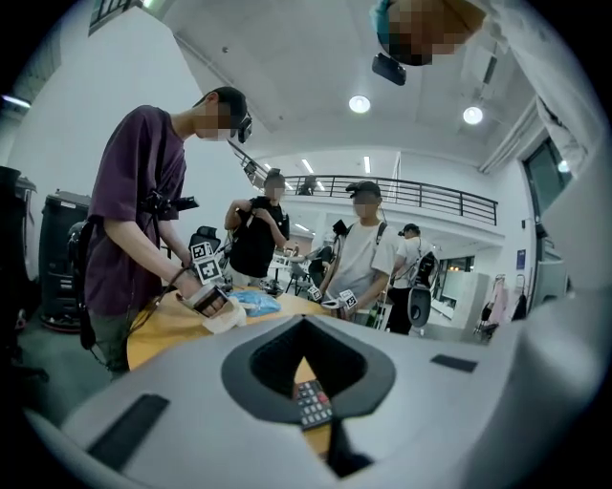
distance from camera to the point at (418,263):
4.3 feet
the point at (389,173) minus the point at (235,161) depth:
6.6 feet
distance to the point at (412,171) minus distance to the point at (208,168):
5.3 feet
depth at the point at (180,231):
4.8 feet
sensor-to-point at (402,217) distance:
10.4 feet
